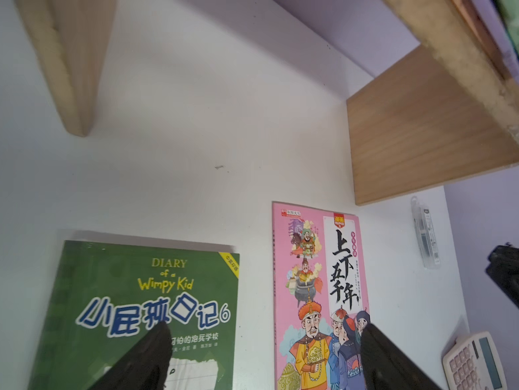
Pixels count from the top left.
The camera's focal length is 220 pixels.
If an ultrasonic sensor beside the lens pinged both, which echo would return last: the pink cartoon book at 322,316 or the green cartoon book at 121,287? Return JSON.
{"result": "the pink cartoon book"}
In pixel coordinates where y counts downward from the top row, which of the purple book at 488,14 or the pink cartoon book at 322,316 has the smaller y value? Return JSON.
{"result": "the purple book"}
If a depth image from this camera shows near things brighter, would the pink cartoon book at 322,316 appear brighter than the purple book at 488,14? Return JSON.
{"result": "no"}
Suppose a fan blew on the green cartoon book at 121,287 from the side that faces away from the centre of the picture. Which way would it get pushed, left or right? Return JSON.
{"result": "right"}
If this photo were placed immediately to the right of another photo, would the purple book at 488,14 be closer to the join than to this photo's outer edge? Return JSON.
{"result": "no"}
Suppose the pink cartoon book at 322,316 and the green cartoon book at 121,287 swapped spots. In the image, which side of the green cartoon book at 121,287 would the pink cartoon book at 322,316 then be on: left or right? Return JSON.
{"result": "left"}
